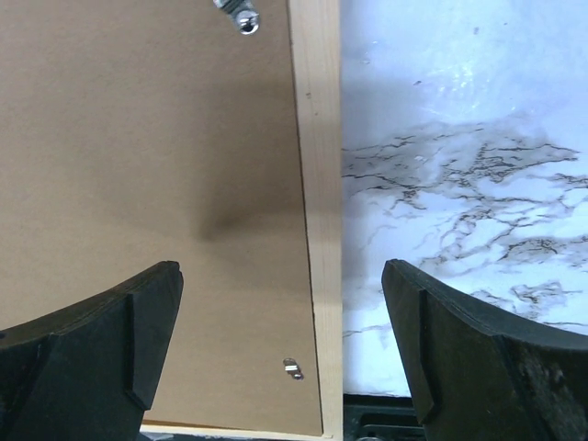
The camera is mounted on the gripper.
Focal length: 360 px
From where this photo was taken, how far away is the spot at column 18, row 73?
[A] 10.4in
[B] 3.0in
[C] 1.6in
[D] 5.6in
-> [D] 5.6in
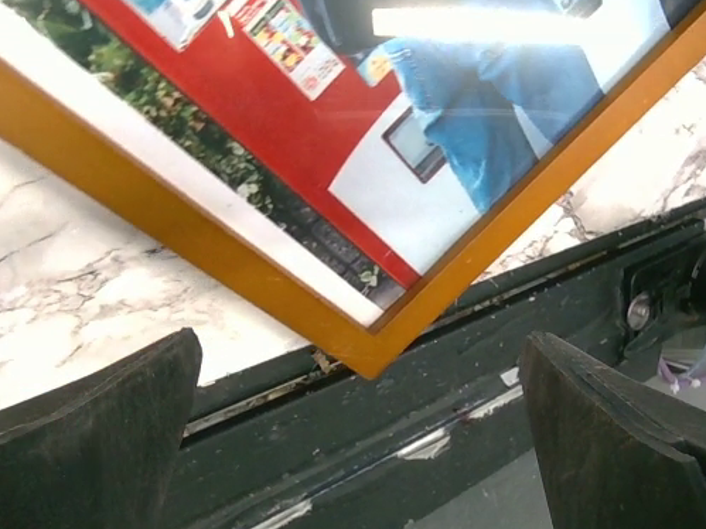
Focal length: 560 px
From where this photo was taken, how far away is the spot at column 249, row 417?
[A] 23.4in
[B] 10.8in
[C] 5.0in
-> [B] 10.8in
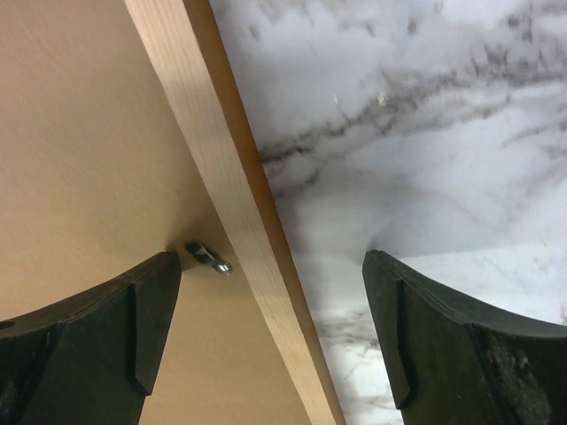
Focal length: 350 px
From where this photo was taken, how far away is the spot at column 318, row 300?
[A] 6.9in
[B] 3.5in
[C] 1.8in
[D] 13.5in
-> [A] 6.9in
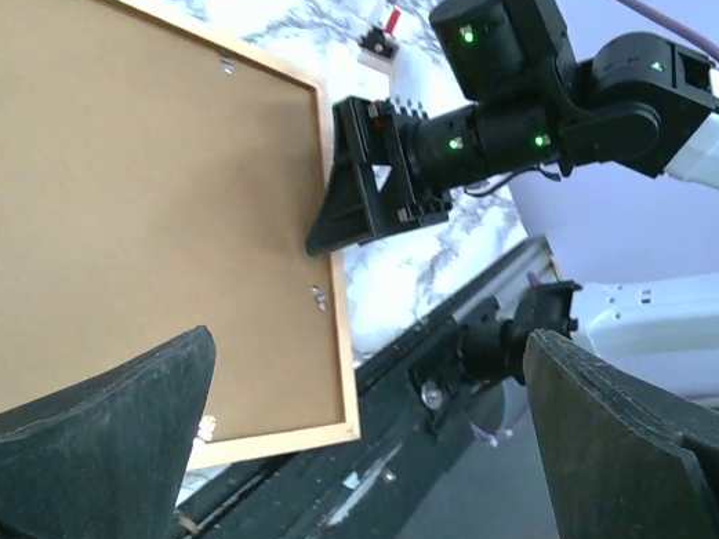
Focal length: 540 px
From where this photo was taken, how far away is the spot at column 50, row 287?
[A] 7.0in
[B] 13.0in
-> [B] 13.0in
